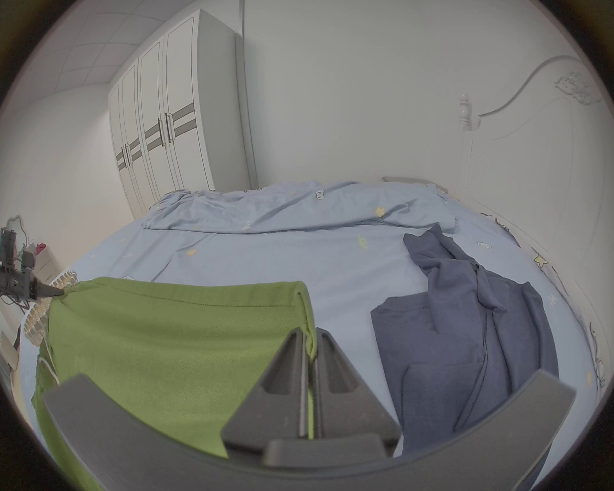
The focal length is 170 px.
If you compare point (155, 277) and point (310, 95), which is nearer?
point (155, 277)

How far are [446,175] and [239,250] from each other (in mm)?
1371

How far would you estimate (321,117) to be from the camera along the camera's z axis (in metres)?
1.092

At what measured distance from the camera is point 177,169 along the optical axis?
1017mm

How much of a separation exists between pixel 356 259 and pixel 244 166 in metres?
1.425

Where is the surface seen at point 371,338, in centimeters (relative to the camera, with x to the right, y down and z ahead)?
(8.0, 11.5, 18.2)

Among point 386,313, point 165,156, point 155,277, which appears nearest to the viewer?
point 386,313

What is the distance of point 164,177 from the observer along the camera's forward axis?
1.076 m

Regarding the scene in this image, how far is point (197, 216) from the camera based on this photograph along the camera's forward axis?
553 millimetres

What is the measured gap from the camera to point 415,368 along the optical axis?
13.4 cm

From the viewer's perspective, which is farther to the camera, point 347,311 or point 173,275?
point 173,275

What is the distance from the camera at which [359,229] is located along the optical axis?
0.430 m

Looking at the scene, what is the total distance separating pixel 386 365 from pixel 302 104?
1.545 metres

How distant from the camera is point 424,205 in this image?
0.425 meters

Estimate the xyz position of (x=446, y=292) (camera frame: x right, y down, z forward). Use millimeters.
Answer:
(211, 71, 200)

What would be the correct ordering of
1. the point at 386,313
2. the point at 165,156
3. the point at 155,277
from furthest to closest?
the point at 165,156, the point at 155,277, the point at 386,313

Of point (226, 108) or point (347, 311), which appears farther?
point (226, 108)

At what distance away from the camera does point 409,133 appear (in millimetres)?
998

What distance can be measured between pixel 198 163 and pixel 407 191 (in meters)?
1.265

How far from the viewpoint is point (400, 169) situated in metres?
1.159

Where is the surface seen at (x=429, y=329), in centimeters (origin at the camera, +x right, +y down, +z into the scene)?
(15.9, 10.8, 17.0)

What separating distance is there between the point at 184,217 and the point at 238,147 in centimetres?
98.2

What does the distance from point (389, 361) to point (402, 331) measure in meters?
0.044
